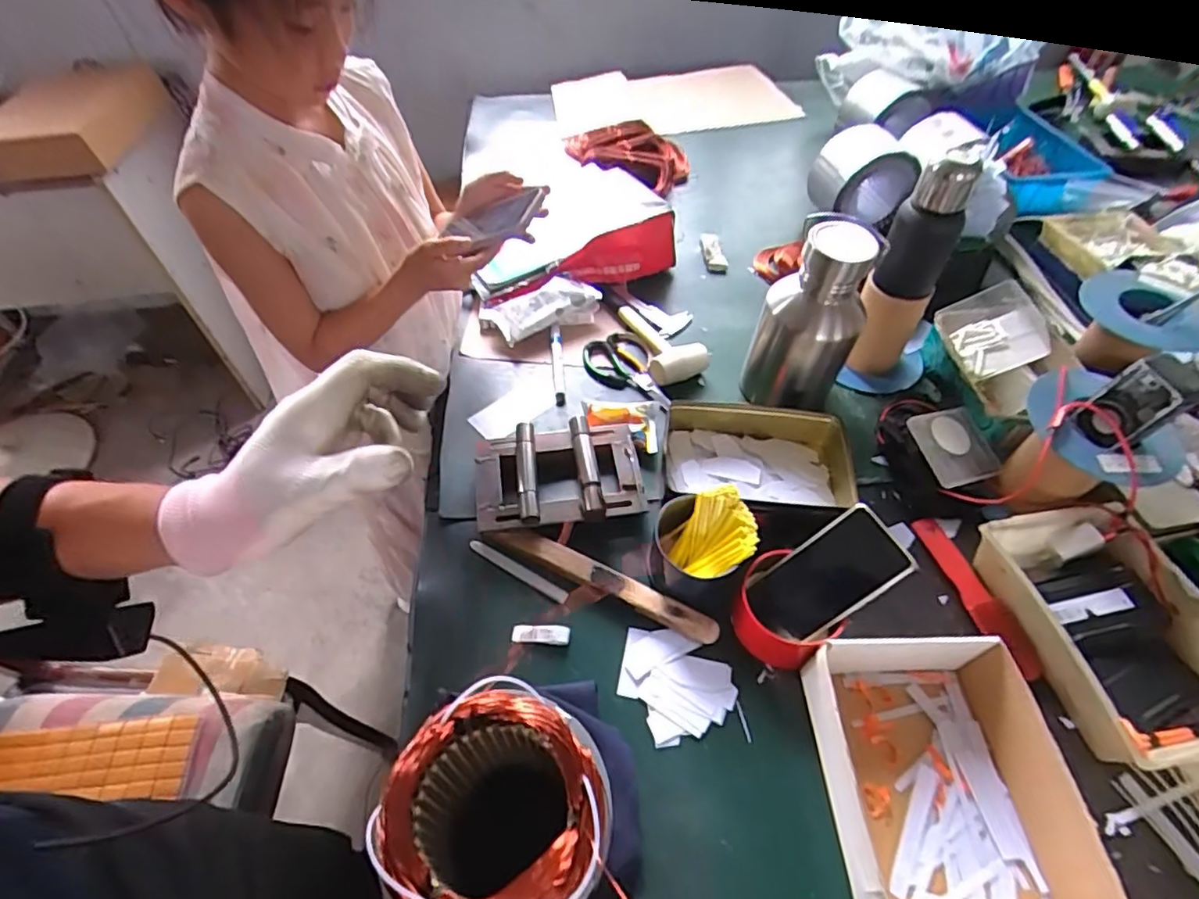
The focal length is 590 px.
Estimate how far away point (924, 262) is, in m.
0.719
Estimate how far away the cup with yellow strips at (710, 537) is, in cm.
62.6
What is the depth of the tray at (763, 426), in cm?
73.8
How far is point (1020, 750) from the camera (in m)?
0.468
